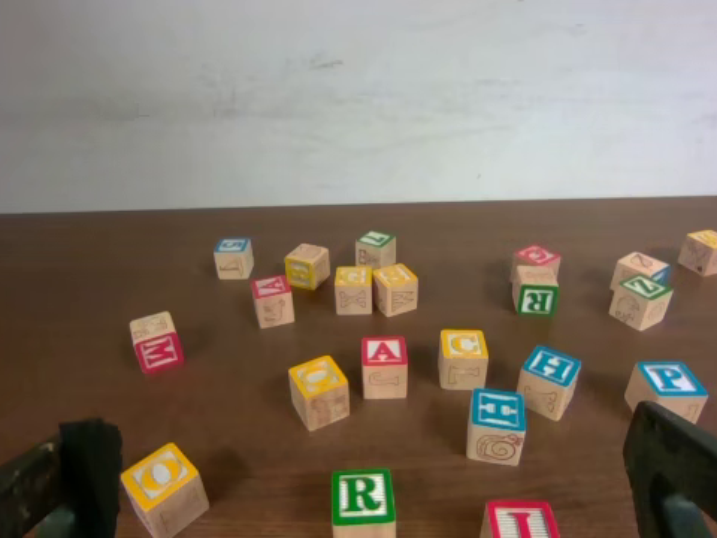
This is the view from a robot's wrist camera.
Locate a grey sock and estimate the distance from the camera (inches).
not in frame
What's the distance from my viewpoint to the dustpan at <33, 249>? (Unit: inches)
no dustpan in this image
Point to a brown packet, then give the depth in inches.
not in view
Point to any block.
<384, 363>
